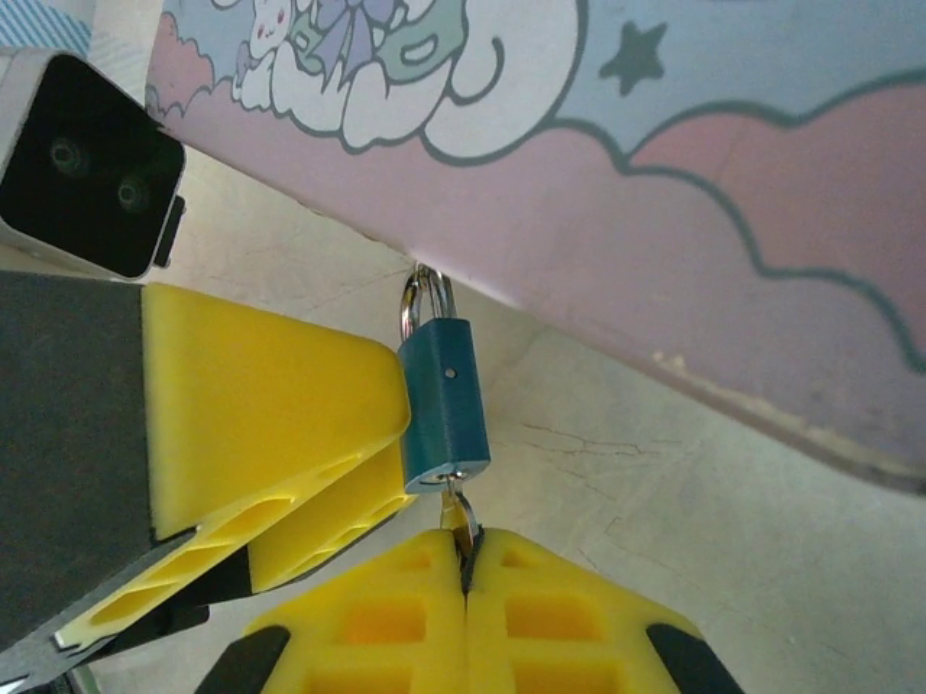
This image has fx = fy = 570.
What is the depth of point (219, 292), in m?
0.28
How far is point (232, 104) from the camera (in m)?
0.10
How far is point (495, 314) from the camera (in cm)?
15.1
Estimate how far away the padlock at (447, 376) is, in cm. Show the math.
Real span ≈ 1.2 cm
Opposite edges: (405, 380), (477, 374)
Apparent span = sqrt((477 - 405)^2 + (380 - 374)^2) = 72 px
Distance = focal length * real span / apparent span = 570 * 1.2 / 72 = 9.5 cm
